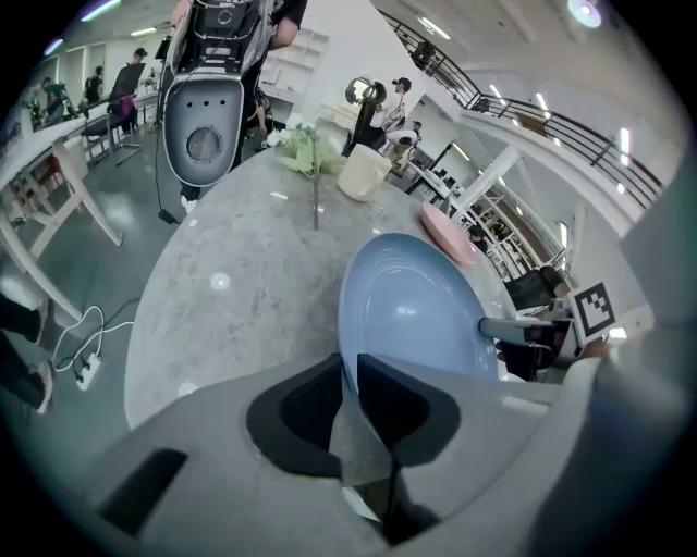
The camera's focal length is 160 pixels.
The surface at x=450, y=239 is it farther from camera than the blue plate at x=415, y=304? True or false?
True.
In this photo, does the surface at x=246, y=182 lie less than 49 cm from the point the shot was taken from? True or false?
True.
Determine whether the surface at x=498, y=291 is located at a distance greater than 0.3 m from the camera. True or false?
True.
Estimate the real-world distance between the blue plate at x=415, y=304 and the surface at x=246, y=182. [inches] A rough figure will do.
Roughly 12 in in a straight line.
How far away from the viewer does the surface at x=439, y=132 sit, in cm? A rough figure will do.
About 413 cm from the camera.
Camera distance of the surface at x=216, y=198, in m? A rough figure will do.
Looks like 0.17 m.
